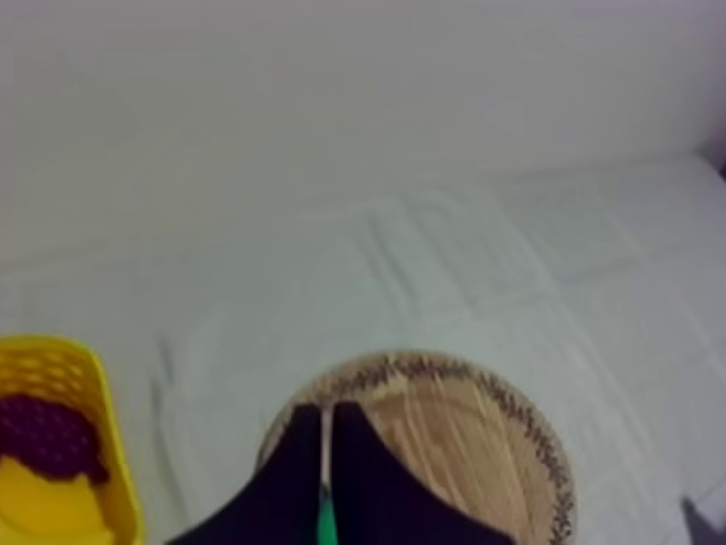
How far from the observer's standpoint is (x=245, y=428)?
538 mm

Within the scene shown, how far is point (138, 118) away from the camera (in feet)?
1.760

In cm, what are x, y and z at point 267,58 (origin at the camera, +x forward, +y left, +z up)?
(55.9, 9.9, 22.8)

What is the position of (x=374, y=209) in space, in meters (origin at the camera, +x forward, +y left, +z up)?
(0.787, -0.016, 0.088)

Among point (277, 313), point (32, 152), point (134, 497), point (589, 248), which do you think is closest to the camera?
point (134, 497)

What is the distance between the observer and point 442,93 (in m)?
0.705

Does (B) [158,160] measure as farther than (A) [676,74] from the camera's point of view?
No

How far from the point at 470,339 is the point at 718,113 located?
874 mm

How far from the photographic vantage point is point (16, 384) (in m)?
0.439

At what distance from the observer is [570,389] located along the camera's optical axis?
0.646 m

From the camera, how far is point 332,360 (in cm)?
61.7

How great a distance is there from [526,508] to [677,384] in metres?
0.305

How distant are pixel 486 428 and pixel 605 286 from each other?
0.315 m

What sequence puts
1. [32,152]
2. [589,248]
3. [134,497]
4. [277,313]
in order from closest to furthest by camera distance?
[134,497] → [32,152] → [277,313] → [589,248]

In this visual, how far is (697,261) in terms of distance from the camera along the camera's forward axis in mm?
856

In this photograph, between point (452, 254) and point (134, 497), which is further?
point (452, 254)

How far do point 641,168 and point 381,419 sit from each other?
0.761 m

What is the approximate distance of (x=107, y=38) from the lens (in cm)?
45.6

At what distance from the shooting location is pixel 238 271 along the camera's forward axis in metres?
0.668

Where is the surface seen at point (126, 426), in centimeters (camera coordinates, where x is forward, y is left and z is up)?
(50.3, 23.1, -15.3)

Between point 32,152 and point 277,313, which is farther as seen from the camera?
point 277,313

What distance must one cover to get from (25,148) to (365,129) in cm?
40.9
